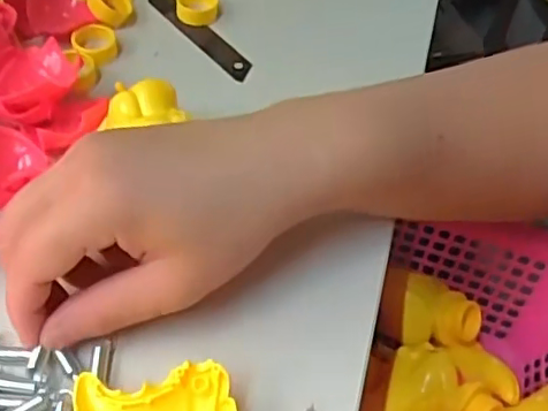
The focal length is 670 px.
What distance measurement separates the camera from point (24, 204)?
254 mm

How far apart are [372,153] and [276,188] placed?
0.146ft

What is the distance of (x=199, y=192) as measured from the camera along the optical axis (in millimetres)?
250

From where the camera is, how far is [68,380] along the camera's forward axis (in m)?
0.266

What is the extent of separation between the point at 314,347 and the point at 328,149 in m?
0.088

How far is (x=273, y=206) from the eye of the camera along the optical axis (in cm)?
26.5

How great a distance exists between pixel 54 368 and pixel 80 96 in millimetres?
164

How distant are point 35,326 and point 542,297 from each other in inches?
12.72

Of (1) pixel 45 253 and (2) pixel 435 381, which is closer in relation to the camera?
(1) pixel 45 253

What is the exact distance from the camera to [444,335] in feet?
1.377

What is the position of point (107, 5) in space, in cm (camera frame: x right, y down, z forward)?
(-10.1, -12.1, 40.5)

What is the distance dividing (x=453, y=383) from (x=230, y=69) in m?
0.221

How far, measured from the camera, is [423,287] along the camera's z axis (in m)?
0.429

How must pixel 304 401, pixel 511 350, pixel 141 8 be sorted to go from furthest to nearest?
pixel 511 350
pixel 141 8
pixel 304 401

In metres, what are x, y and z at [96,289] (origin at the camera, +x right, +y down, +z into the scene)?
(-0.070, 0.033, 0.258)

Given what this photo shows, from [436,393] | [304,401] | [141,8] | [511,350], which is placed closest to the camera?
[304,401]

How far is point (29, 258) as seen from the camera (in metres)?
0.243

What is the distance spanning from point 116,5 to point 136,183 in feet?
0.697

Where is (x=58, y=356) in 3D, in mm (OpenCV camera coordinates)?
(-89, 62, 268)

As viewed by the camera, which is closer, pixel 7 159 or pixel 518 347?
pixel 7 159

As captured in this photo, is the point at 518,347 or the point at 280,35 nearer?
the point at 518,347

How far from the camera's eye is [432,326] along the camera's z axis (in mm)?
418

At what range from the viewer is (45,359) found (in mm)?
269
